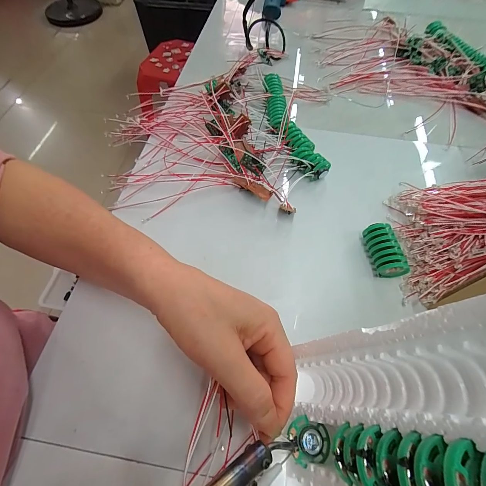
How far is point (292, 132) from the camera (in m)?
0.356
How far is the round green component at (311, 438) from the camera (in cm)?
17.8
